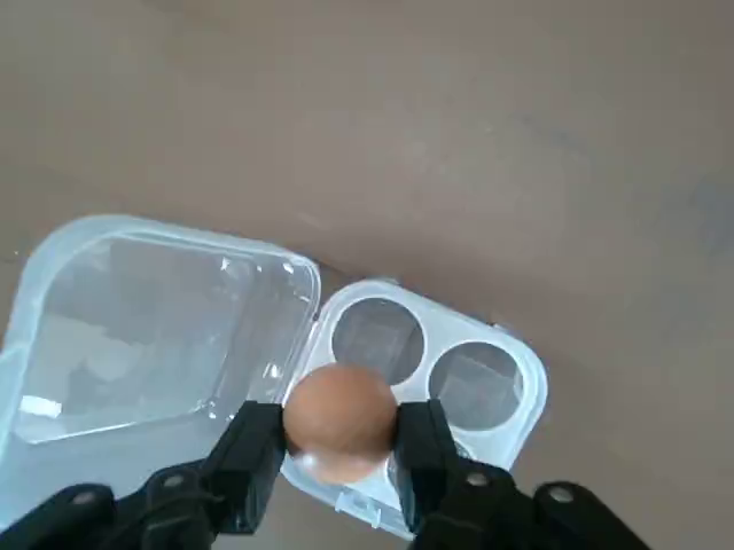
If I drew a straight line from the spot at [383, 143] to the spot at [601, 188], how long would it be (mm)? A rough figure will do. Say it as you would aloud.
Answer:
one hundred four millimetres
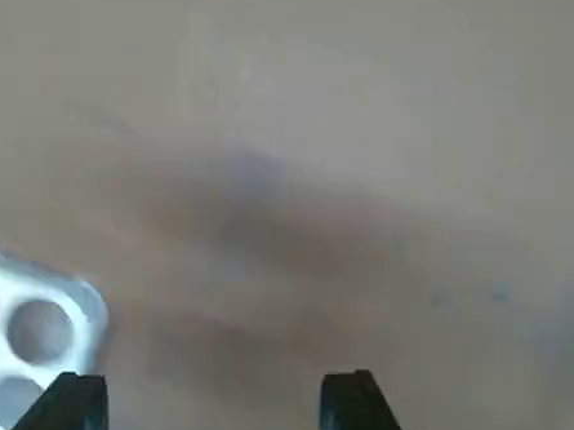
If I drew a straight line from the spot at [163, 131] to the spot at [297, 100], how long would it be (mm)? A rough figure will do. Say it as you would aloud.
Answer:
seventy-five millimetres
